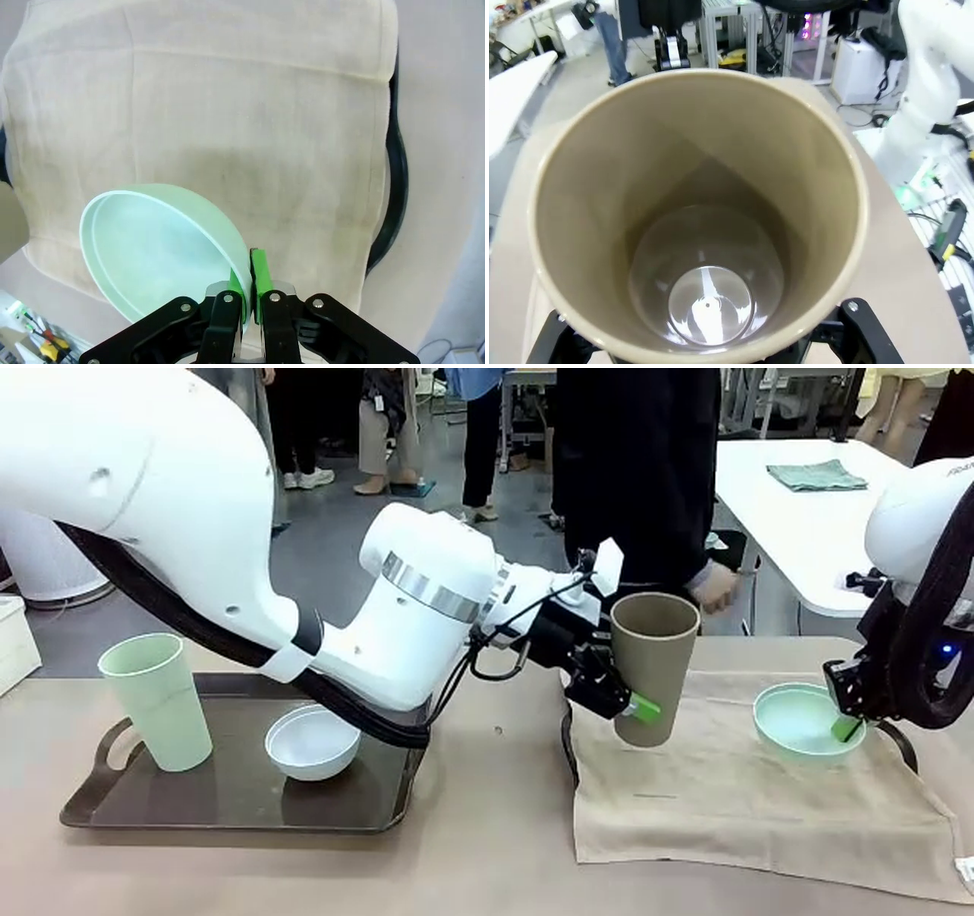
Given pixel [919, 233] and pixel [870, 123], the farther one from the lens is pixel [870, 123].
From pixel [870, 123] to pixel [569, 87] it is 2.81 m.
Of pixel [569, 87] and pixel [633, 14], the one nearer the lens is pixel [633, 14].
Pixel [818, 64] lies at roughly 2.04 m from the camera.
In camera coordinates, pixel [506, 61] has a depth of 2.17 m.
